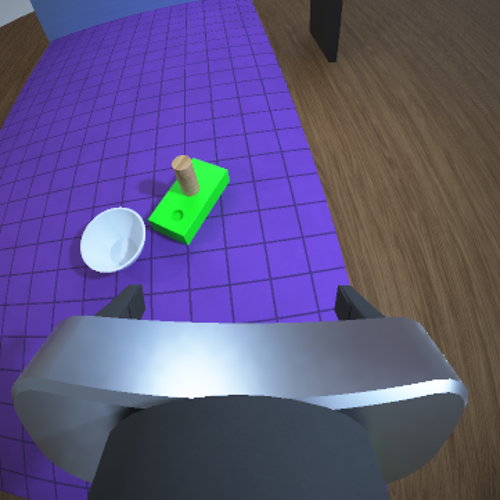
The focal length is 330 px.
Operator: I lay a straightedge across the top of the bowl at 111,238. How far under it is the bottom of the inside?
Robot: About 3.9cm
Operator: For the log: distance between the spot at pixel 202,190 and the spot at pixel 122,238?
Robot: About 13.3cm
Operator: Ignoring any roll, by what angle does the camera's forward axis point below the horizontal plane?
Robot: About 64 deg
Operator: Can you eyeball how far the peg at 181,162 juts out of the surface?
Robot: About 5.6cm
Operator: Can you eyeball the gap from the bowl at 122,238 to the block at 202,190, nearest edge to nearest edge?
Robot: About 1.1cm
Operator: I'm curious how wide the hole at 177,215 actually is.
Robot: About 1.8cm
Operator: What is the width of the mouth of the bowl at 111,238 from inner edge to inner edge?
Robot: About 8.8cm
